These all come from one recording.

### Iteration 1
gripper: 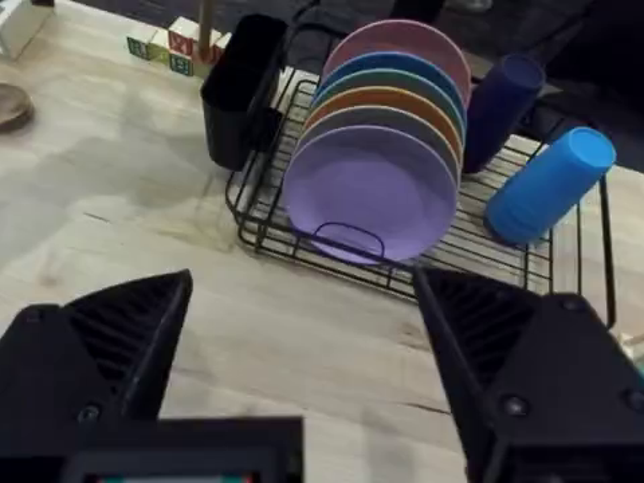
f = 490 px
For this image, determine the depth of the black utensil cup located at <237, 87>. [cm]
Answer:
~54.8 centimeters
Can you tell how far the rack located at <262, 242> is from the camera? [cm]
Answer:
~54.8 centimeters

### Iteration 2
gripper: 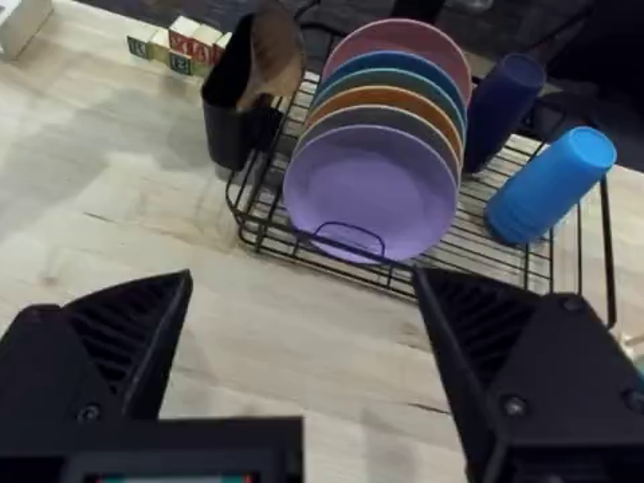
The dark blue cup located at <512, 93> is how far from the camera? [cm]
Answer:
~53.5 centimeters
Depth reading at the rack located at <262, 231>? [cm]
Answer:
~53.9 centimeters
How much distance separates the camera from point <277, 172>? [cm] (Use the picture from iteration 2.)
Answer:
~60.4 centimeters
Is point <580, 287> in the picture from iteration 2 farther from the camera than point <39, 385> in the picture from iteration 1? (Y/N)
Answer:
Y
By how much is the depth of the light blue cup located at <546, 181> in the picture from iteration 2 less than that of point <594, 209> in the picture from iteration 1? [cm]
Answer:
15.5 centimeters
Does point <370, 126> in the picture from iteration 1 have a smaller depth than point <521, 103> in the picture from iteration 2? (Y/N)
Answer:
Y
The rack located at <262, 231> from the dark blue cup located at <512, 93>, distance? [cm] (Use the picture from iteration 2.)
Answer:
~30.8 centimeters
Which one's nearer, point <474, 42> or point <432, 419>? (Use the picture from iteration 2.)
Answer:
Point <432, 419>
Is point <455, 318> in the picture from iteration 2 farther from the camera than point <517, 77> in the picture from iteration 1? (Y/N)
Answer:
N
